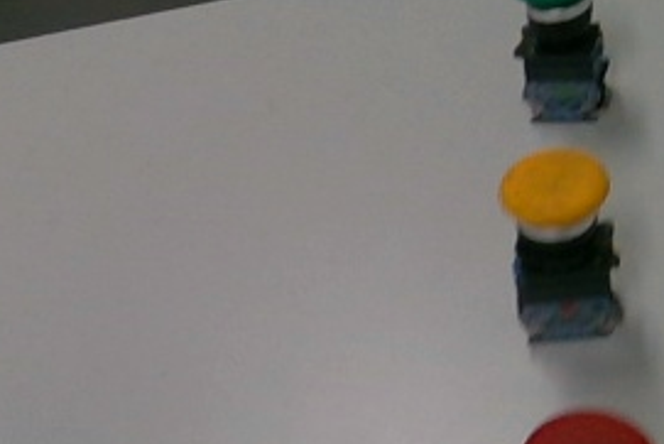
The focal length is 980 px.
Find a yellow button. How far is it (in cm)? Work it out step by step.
Position in the image: (557, 190)
Opposite edges: (501, 190), (608, 190)
Size in pixels = 608 - 501 = 107 px
True size: about 3.8 cm
Distance = focal length * true size / size in pixels = 980 * 3.8 / 107 = 34.8 cm
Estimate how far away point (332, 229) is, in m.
0.499
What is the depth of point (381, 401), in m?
0.418
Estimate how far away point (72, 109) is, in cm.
66.2
